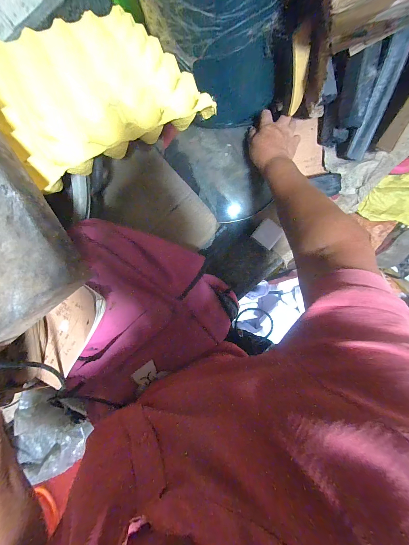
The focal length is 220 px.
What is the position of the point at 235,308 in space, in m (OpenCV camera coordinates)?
(0.059, 0.068, 0.414)

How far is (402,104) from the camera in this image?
378 millimetres

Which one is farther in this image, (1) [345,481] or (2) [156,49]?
(2) [156,49]

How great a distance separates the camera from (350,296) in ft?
0.680

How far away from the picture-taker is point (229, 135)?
0.457 meters

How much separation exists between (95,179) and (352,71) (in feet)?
1.494

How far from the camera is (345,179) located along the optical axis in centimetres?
46.2

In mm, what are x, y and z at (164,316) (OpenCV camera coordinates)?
(-70, 76, 380)

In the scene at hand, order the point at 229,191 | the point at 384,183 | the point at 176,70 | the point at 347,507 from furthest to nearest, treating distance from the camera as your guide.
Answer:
the point at 384,183, the point at 229,191, the point at 176,70, the point at 347,507

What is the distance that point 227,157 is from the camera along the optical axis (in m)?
0.467

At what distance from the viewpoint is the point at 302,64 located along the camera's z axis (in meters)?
0.326

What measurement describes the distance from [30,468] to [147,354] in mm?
438

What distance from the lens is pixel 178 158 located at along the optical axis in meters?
0.435

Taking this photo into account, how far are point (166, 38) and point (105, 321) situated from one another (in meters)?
0.438

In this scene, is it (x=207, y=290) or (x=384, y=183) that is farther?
(x=384, y=183)

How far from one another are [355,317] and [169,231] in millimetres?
323

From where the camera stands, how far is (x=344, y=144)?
440 millimetres

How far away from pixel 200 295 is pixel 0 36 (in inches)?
20.70

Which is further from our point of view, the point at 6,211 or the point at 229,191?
the point at 229,191

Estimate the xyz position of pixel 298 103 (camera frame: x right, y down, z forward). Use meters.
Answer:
(0.162, -0.293, 0.382)

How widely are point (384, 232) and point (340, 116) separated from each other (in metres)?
0.843

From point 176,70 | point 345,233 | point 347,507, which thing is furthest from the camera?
point 176,70

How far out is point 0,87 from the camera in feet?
1.035
